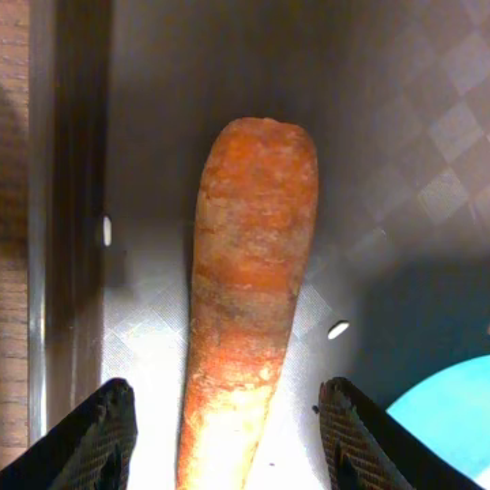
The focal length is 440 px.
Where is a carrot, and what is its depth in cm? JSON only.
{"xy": [257, 185], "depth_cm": 9.0}
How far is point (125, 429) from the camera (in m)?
0.094
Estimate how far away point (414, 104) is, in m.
0.116
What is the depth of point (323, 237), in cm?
12.2
